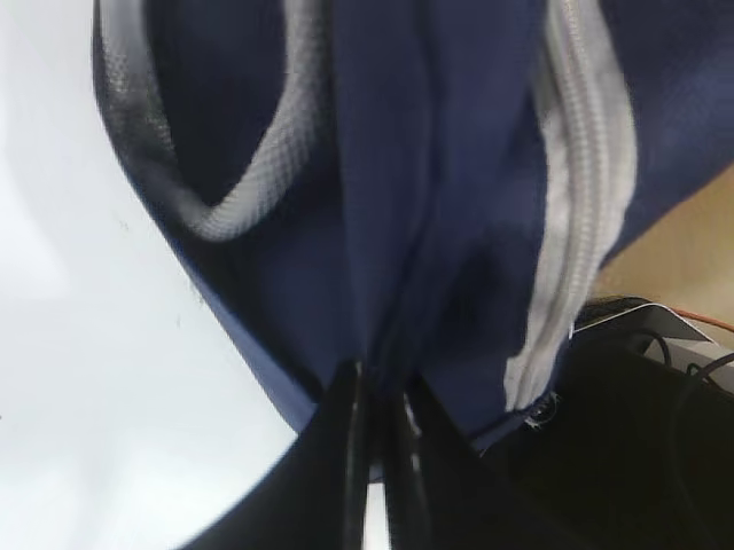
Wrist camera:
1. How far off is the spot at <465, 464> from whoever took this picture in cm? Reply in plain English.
It's about 7.9 centimetres away.
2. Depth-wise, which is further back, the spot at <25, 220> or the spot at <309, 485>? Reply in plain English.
My answer is the spot at <25, 220>.
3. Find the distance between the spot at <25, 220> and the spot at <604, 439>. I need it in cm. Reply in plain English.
They're about 71.4 centimetres apart.
